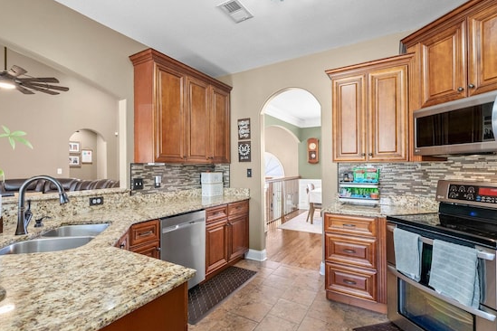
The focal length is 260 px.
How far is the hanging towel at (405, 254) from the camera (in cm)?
187.2
